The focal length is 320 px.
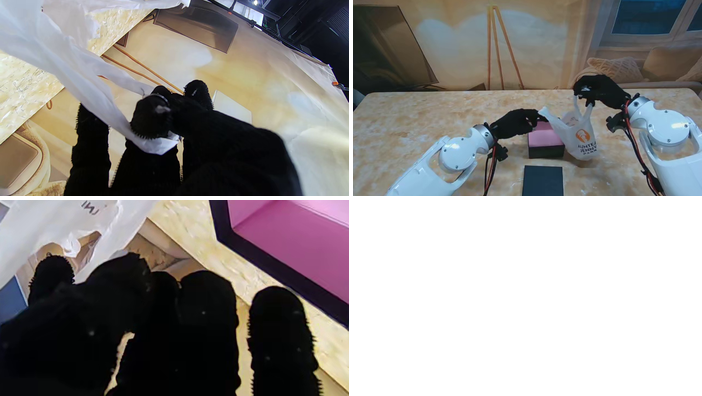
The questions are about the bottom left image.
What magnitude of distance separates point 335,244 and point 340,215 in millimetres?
26

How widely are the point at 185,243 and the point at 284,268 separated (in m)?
0.356

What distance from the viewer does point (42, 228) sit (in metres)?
0.212

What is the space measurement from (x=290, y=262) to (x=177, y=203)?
0.300 metres

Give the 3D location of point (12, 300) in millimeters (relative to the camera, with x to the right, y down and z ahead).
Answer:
(-319, 7, 586)

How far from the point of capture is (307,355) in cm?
12.2

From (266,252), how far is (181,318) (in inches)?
7.14

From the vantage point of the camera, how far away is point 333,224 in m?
0.280

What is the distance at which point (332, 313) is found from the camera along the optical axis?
229mm

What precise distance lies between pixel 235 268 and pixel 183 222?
0.128m

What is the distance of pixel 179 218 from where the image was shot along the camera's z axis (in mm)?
551

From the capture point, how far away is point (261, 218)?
0.298 m

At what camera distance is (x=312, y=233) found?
27.8cm

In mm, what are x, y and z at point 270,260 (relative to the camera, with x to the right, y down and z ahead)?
(72, -29, 267)

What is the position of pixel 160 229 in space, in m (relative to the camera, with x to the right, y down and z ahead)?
(-0.033, -0.144, 0.677)

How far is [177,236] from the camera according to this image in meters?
0.616

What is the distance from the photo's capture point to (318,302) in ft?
0.778
